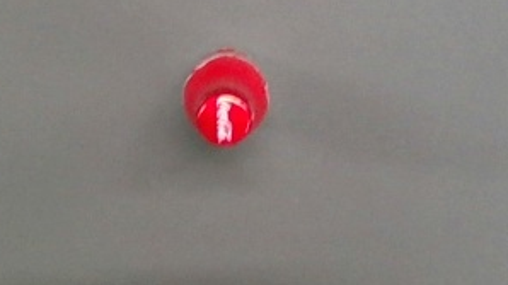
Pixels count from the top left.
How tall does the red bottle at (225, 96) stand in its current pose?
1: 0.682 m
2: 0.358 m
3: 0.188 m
3: 0.188 m
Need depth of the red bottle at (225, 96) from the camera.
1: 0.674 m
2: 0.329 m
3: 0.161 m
2: 0.329 m
